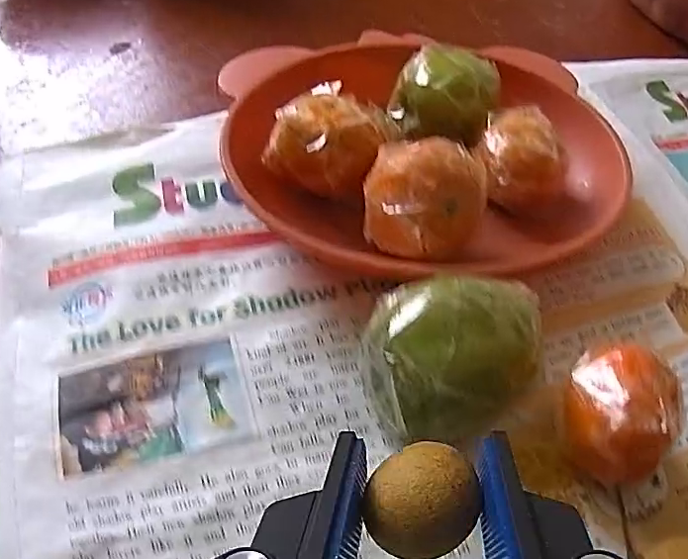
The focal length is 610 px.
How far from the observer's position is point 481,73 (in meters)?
0.23

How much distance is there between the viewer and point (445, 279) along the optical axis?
6.48 inches

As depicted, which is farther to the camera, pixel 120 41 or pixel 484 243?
pixel 120 41

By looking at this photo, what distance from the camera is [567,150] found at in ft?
0.80

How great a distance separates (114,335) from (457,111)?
5.84 inches

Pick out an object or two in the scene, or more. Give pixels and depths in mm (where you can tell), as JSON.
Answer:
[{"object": "wrapped orange", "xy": [620, 412], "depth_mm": 143}, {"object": "orange plate", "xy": [578, 232]}, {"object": "small brown fruit", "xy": [422, 501], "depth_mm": 103}, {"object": "wrapped green fruit", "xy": [451, 357], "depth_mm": 151}]

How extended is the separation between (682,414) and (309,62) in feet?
0.65

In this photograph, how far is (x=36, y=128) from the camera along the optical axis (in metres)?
0.26

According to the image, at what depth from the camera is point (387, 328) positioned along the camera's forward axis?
0.16 metres

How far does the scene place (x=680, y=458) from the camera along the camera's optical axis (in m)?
0.17

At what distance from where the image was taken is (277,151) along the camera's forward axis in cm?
21.6

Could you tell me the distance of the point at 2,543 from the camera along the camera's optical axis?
14.5cm

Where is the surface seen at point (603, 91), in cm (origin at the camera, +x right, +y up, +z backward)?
(13.5, 10.2, -29.4)

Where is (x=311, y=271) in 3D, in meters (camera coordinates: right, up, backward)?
(-0.011, 0.003, -0.210)

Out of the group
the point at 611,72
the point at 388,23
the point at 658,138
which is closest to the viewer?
the point at 658,138

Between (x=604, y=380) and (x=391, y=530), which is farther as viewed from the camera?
(x=604, y=380)

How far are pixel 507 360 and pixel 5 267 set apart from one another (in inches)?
7.03

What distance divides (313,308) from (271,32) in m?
0.19
